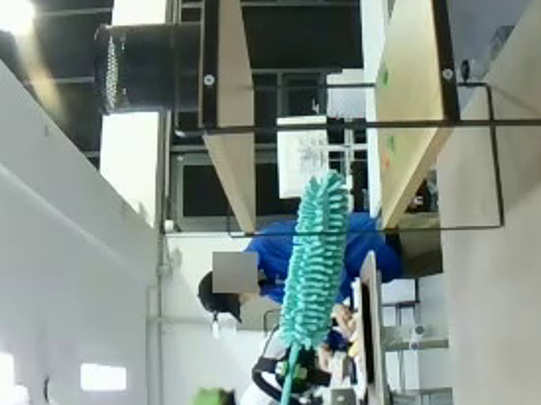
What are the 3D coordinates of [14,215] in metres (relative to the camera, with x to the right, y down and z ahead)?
(-1.294, 0.064, 3.425)

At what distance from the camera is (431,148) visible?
58.4 cm

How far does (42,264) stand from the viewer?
3.713m

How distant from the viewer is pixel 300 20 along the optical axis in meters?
5.748

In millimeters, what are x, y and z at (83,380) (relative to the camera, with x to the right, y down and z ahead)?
(-1165, 1071, 4161)

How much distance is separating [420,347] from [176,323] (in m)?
3.067

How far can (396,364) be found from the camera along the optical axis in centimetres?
304.9

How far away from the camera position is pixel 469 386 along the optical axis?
109.6 centimetres

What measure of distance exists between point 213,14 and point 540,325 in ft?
1.642

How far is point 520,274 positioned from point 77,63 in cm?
532.1

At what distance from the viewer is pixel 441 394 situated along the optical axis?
2730mm

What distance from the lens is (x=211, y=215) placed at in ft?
19.072

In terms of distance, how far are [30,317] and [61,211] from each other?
2.422 ft

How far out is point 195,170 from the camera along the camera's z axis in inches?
232.30

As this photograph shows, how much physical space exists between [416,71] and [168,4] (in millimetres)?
5412

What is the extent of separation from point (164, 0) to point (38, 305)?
303.3 cm

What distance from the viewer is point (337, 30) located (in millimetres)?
5697

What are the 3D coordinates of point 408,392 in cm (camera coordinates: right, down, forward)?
(57.3, 81.6, 291.8)
